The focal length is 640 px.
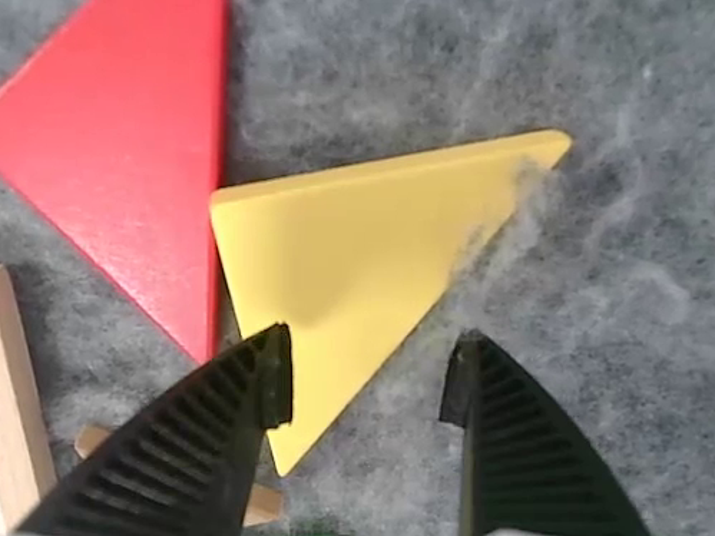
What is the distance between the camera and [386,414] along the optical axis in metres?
0.15

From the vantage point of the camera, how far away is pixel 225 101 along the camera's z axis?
0.13 meters

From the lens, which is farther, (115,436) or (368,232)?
(368,232)

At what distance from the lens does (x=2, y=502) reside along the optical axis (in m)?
0.15

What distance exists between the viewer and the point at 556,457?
0.10 meters

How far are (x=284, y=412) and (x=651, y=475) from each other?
9.2 cm

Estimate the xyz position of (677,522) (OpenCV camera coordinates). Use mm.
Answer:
(77, 61, 161)

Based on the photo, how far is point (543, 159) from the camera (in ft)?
0.42

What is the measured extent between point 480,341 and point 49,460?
0.10 meters

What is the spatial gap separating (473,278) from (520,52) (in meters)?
0.05

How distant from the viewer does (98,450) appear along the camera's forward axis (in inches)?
3.62

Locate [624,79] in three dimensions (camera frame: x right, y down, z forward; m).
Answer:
(0.052, -0.037, 0.127)

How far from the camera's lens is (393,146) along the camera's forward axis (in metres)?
0.13

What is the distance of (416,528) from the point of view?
0.534ft

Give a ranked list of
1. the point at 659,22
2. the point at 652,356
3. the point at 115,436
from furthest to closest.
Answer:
the point at 652,356 > the point at 659,22 > the point at 115,436

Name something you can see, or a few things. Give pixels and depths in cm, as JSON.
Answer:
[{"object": "yellow triangle", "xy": [356, 258], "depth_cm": 13.3}]

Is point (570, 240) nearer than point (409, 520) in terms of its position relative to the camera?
Yes
